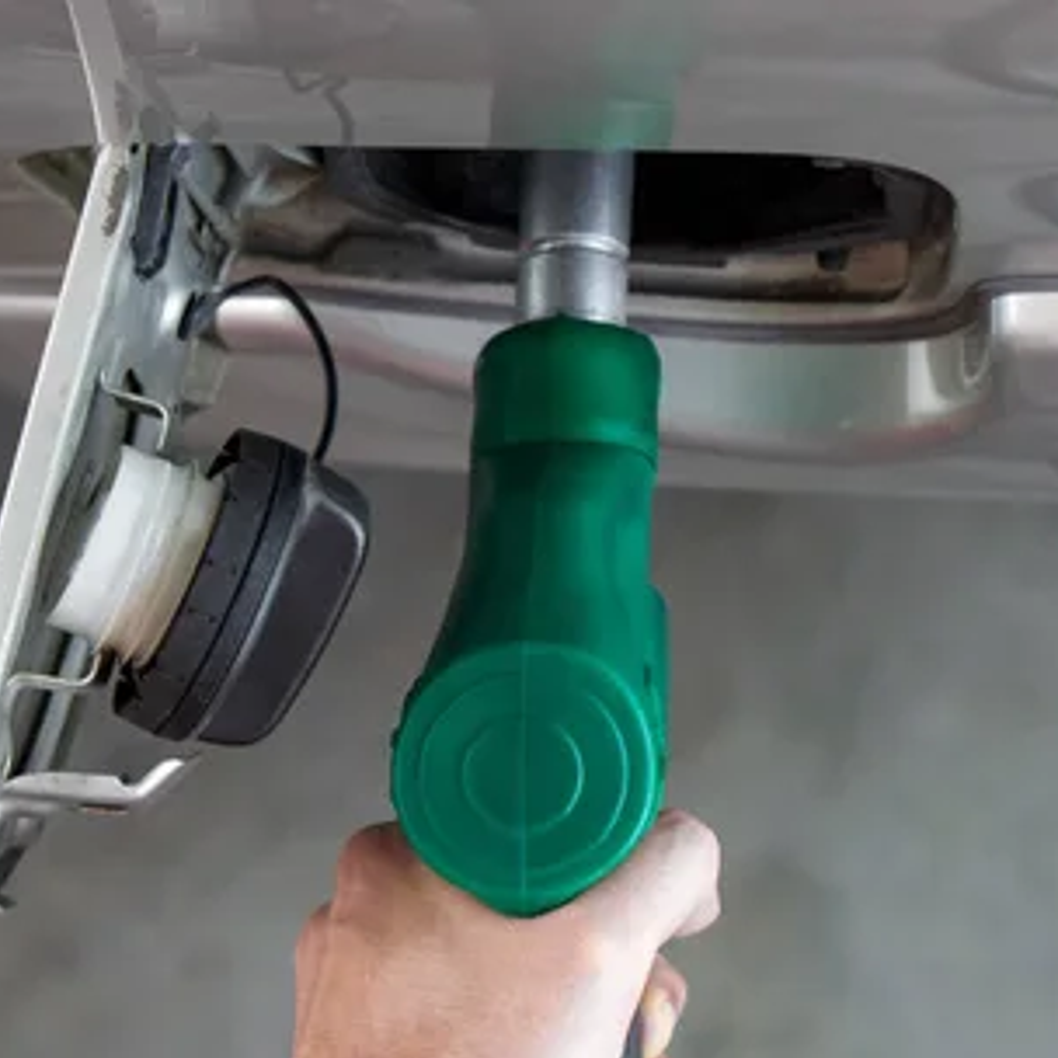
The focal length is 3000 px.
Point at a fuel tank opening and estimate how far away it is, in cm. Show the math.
Location: (673, 220)
Edge pixels: (255, 214), (951, 234)
Apparent size = sqrt((951 - 255)**2 + (234 - 214)**2) = 696 px
Real size ~ 16.0 cm
Distance from the camera = focal length * real size / apparent size = 3000 * 16.0 / 696 = 69.0 cm
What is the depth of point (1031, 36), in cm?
53.7
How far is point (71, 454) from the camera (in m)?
0.57
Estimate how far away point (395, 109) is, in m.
0.58
